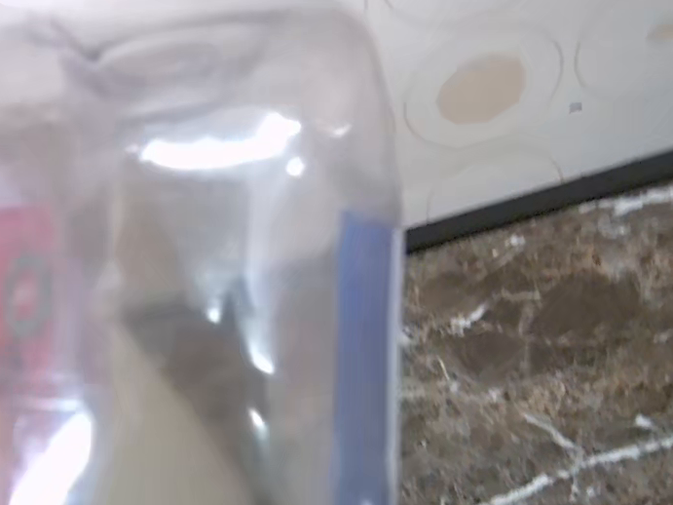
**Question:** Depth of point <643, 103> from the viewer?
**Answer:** That's 21.0 in.

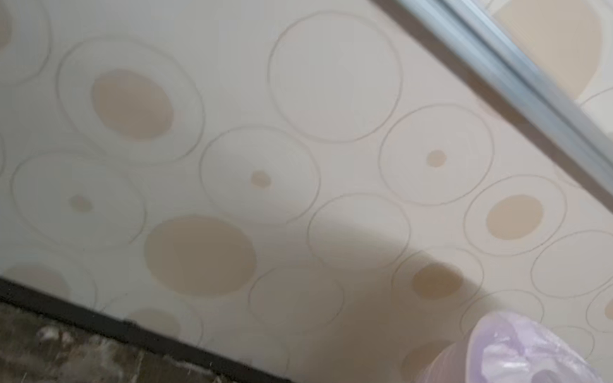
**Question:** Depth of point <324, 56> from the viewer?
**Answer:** That's 14.4 in.

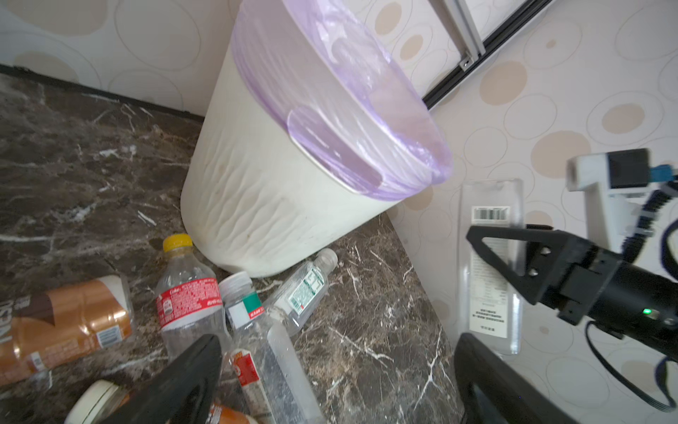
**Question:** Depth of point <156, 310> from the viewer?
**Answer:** That's 10.8 in.

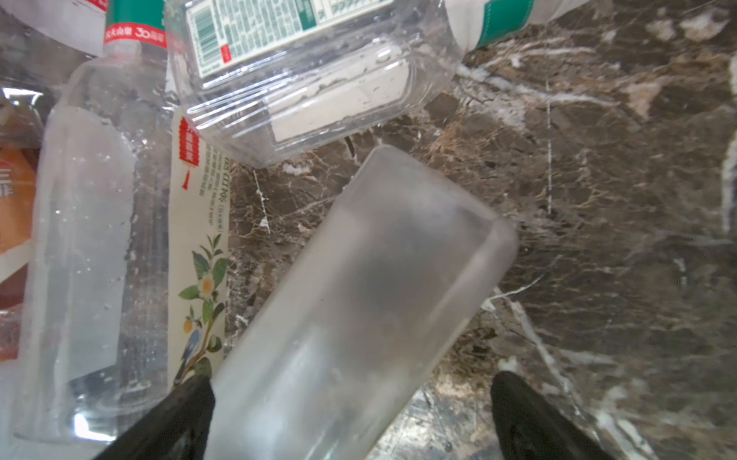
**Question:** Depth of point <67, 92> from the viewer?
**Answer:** That's 4.3 in.

